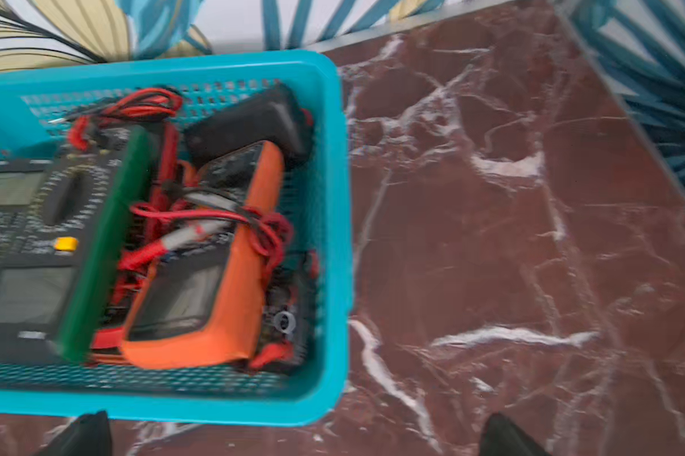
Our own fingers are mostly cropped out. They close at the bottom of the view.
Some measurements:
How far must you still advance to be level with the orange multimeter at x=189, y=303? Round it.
12 centimeters
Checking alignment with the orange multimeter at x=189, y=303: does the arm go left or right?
left
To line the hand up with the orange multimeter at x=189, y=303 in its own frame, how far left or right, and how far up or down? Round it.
left: 6 centimeters; down: 6 centimeters
